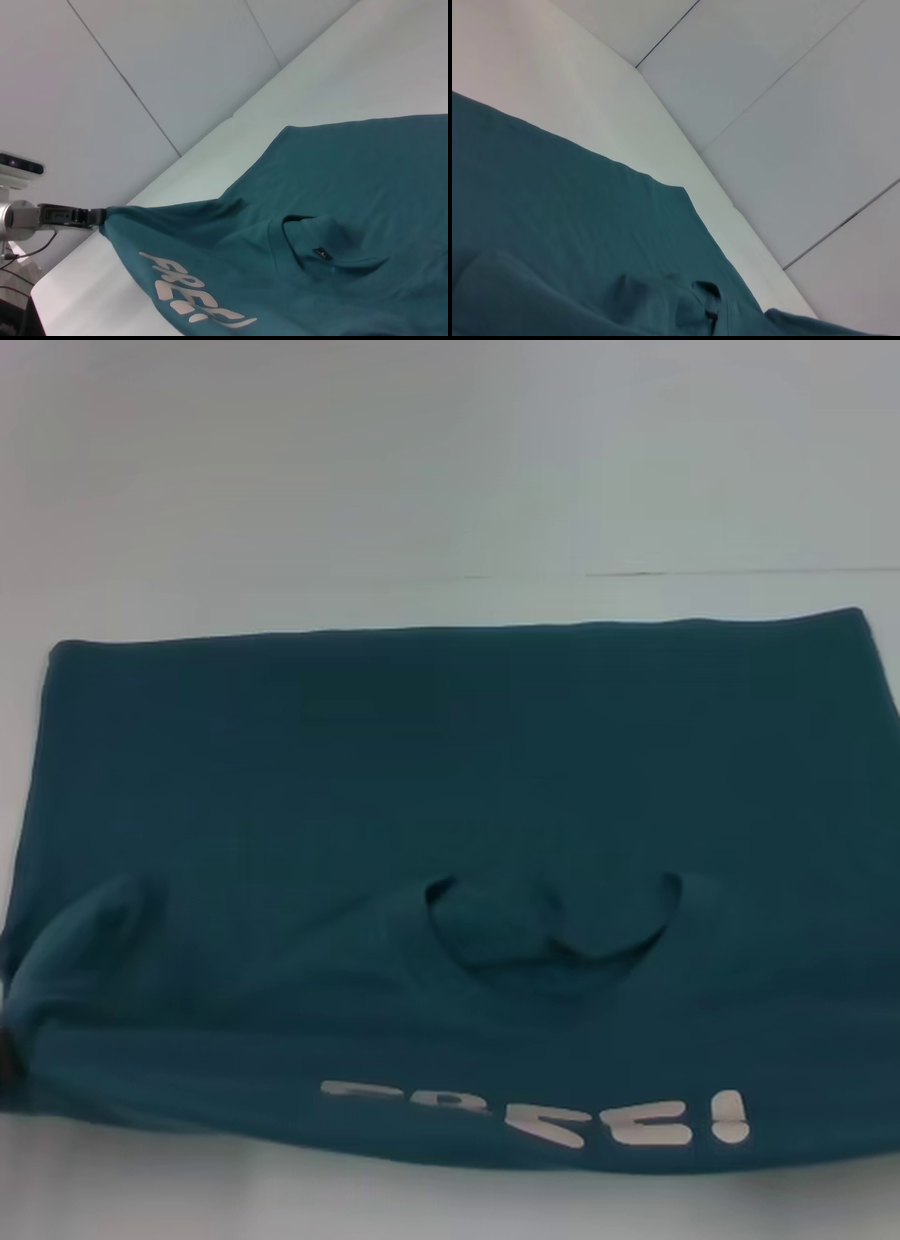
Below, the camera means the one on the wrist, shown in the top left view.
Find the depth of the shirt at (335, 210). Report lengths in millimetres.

It's about 506mm away.

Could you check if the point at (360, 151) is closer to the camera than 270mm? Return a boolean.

False

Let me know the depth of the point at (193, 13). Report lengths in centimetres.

Estimated at 101.9cm.

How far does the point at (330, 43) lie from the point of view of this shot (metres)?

Close to 1.077m.

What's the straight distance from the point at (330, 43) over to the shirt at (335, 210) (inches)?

Approximately 27.1in.

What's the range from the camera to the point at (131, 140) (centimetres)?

Around 98.4cm.

